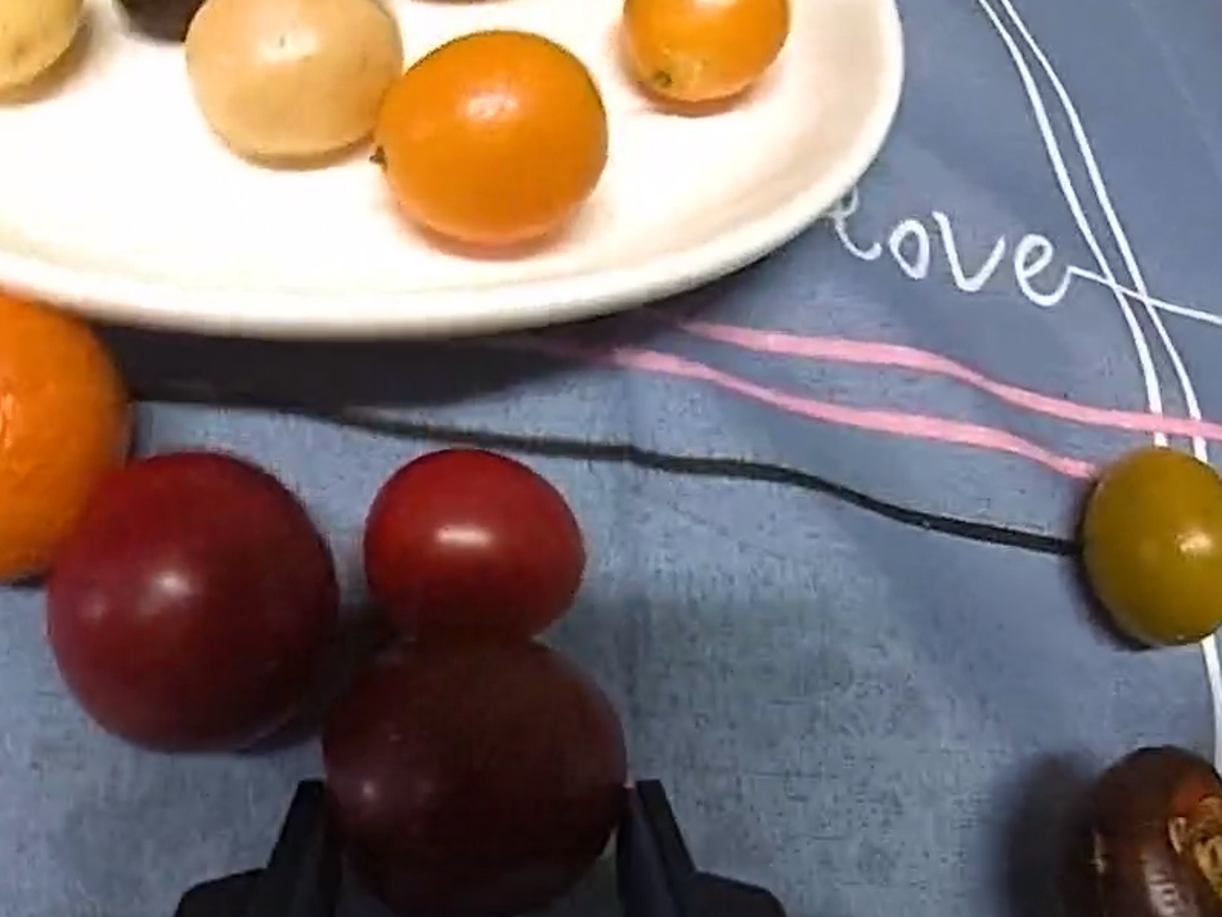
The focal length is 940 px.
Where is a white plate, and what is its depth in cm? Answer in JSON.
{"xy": [95, 195], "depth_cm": 15.7}
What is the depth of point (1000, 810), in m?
0.148
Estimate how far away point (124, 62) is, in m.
0.170
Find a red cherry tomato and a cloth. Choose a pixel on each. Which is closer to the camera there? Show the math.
Red cherry tomato: pixel (471, 549), depth ~ 12.9 cm
Cloth: pixel (1109, 203), depth ~ 20.2 cm
Depths: 12.9 < 20.2
Closer: red cherry tomato
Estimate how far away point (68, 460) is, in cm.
12.2
